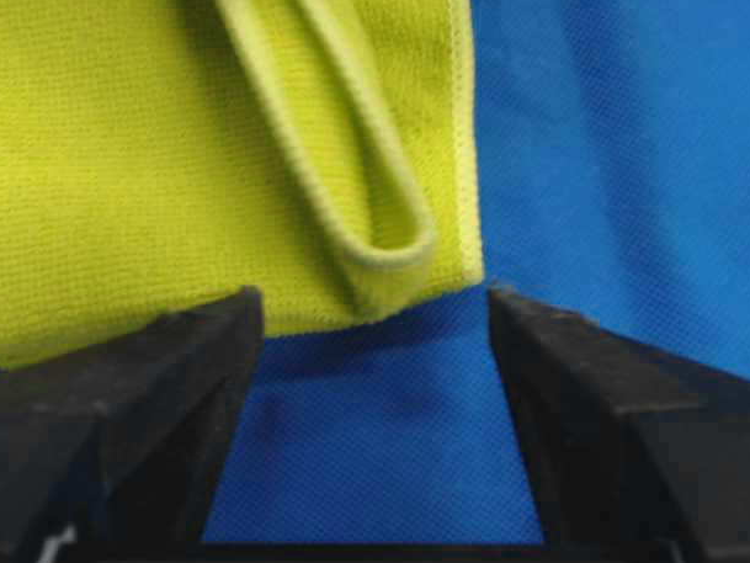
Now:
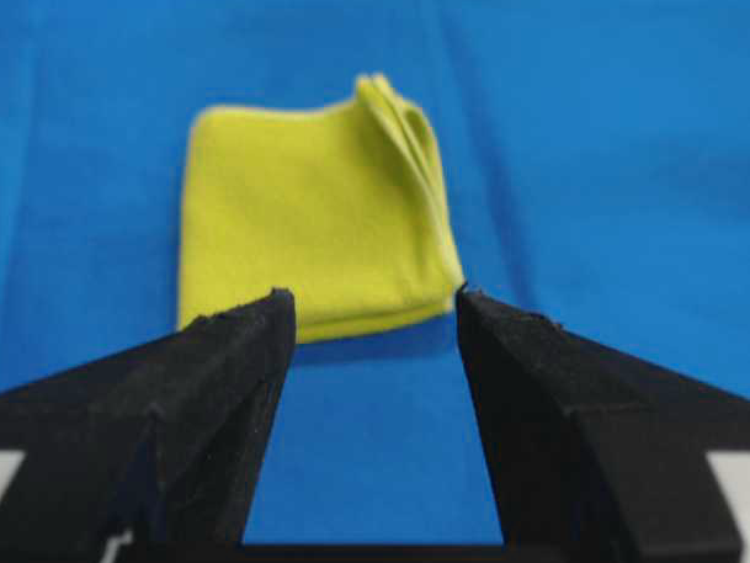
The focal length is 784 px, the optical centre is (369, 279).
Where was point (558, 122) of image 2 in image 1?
out of view
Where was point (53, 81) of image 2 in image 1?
out of view
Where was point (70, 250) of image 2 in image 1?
out of view
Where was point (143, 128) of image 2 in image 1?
out of view
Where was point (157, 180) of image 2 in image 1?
out of view
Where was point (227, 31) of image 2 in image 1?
out of view
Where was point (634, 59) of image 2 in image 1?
out of view
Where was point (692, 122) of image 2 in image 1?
out of view
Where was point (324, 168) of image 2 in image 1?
out of view
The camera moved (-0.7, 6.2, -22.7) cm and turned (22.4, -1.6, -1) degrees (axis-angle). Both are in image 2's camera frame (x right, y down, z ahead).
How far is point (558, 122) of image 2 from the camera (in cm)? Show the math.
In image 1: out of view, so can't triangulate
Depth by eye ≈ 45.5 cm
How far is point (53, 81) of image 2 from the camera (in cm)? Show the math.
In image 1: out of view, so can't triangulate
Depth by eye ≈ 51.0 cm
